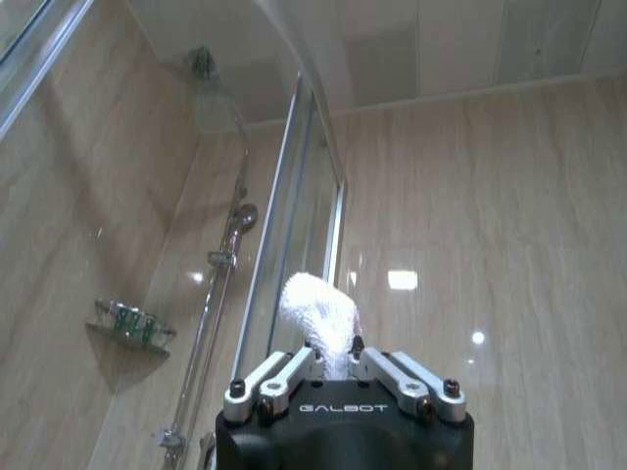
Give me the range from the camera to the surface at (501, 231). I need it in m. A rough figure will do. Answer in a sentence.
The picture puts the surface at (501, 231) at a depth of 1.1m.
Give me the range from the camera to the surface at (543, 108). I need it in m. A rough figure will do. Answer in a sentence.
The picture puts the surface at (543, 108) at a depth of 1.2m.
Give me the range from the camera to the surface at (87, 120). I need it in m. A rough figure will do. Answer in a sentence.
The picture puts the surface at (87, 120) at a depth of 1.2m.
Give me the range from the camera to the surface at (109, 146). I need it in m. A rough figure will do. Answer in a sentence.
The picture puts the surface at (109, 146) at a depth of 1.3m.
